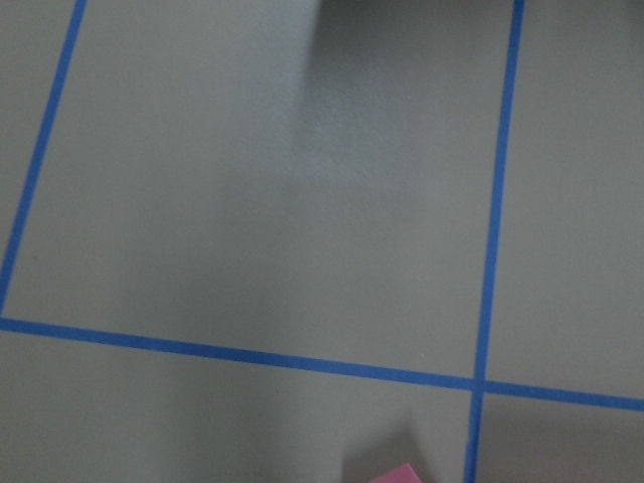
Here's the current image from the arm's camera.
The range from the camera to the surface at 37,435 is 363 millimetres.
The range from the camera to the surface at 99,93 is 399 millimetres.
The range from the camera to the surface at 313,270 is 388 millimetres.
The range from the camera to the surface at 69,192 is 388 millimetres.
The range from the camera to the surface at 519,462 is 374 millimetres.
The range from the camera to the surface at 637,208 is 405 millimetres.
